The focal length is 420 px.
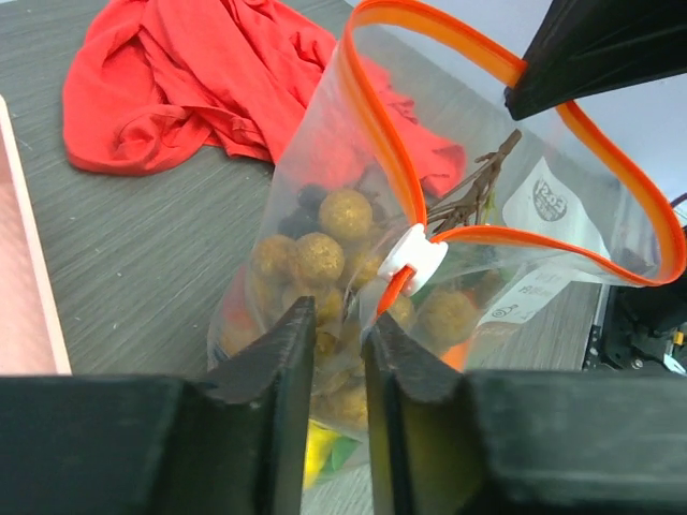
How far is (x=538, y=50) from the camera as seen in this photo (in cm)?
18.6

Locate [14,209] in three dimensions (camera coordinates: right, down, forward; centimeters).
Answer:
(-24.9, -3.7, 31.4)

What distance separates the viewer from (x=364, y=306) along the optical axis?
13.8 cm

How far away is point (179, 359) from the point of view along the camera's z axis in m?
0.298

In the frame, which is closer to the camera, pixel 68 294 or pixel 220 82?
pixel 68 294

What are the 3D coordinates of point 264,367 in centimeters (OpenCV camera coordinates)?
(-1.6, 2.2, 8.5)

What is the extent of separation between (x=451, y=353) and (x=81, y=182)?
32.8 cm

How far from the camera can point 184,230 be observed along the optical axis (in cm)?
35.7

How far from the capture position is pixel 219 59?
1.430ft

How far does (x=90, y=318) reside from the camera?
293 mm

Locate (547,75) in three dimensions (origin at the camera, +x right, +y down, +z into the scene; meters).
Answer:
(0.092, -0.083, 0.188)

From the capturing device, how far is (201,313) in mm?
321

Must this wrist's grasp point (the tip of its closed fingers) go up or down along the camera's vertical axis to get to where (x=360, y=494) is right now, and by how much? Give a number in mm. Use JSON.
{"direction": "down", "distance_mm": 145}

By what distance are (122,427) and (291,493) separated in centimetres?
6.8

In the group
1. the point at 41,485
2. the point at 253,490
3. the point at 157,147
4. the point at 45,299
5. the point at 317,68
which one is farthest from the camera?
the point at 317,68

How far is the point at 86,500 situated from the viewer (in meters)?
0.029

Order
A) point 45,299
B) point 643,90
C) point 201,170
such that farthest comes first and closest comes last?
point 643,90 > point 201,170 > point 45,299

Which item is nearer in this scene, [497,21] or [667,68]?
[667,68]

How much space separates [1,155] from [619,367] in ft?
1.848

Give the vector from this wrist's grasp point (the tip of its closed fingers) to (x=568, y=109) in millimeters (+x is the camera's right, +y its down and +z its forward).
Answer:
(112, -90, 54)

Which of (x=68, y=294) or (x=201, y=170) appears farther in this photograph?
(x=201, y=170)

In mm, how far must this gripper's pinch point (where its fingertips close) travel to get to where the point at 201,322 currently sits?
201

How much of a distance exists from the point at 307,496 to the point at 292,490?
21.5cm

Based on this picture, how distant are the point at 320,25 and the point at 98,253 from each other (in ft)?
1.589

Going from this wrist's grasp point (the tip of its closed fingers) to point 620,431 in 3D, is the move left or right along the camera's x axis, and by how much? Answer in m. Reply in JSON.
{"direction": "right", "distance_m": 0.023}

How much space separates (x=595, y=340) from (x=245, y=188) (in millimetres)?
400

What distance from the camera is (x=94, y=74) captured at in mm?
391
